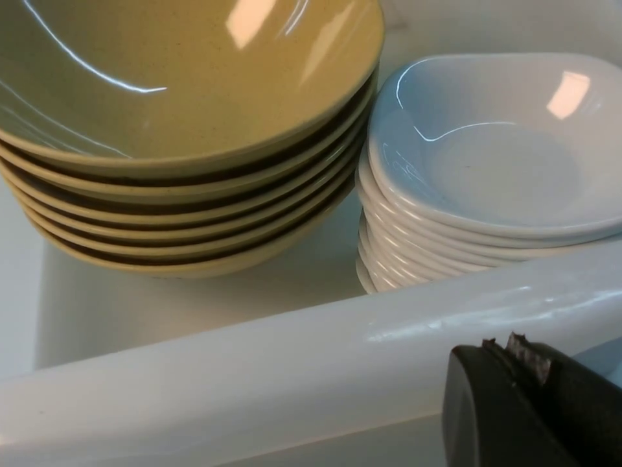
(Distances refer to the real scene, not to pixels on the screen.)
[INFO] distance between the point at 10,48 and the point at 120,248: 133 millimetres
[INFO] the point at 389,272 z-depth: 294 millimetres
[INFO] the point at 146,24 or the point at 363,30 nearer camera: the point at 363,30
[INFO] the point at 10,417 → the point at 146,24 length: 263 millimetres
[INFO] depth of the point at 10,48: 314 millimetres
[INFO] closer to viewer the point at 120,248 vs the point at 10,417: the point at 10,417
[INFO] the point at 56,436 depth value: 181 millimetres
